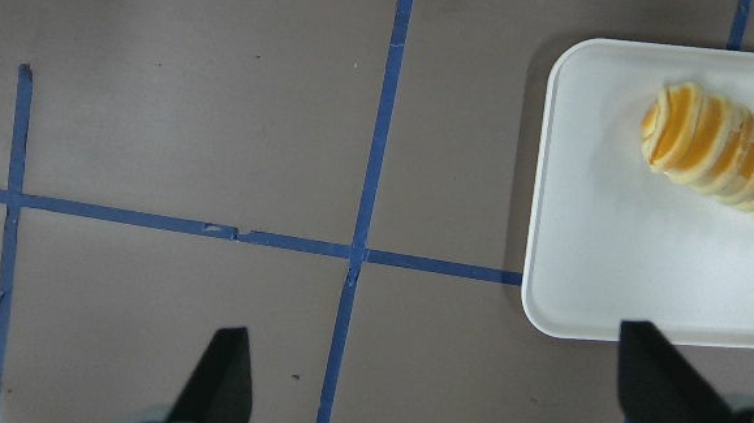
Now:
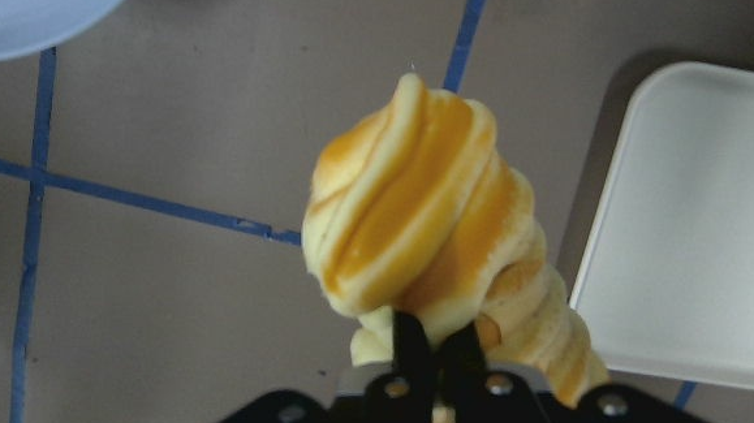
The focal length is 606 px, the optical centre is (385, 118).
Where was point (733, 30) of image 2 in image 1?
[627, 11]
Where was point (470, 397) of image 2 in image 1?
on the gripper
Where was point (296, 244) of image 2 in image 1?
[262, 244]
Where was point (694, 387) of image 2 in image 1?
hidden
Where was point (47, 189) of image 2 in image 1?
[23, 211]
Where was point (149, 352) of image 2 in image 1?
[124, 372]
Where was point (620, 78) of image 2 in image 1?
[537, 61]
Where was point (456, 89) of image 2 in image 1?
[396, 82]
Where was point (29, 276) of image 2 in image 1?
[4, 302]
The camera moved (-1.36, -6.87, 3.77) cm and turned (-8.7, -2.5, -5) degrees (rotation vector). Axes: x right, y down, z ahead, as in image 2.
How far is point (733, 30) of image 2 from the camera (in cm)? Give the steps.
In image 1: (627, 11)
Lens distortion: small
With the camera's turn undone = (627, 11) rotated by (8.7, 2.5, 5) degrees = (681, -66)
Parallax in y = -66 − 30 = -96 px
Pixels from centre = -66 − 118 = -184 px
Depth = (focal length × move down − pixels from centre × move ahead) / parallax = (606 × (-6.87) − (-184) × 3.77) / (-96) = (-4163.22 − (-693.68)) / (-96) = -3469.54 / (-96) = 36.1 cm
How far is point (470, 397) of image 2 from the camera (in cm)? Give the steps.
In image 1: it moves with the camera, so can't triangulate
Estimated depth ≈ 11.2 cm
